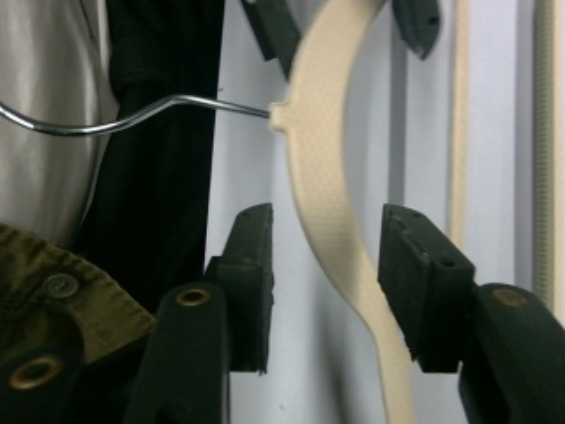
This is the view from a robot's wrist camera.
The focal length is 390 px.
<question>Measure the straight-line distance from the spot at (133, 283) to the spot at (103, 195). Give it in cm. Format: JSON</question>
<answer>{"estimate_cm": 5.0}</answer>
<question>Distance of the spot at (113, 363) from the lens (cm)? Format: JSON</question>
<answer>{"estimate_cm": 6.4}</answer>
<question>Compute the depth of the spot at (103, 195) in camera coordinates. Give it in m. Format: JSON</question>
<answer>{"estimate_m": 0.208}</answer>
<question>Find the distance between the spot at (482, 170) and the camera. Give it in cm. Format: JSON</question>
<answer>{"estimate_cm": 16.9}</answer>
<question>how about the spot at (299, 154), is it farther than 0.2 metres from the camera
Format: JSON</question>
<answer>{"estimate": false}</answer>
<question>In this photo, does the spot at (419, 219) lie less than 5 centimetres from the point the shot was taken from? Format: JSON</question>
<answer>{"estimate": false}</answer>
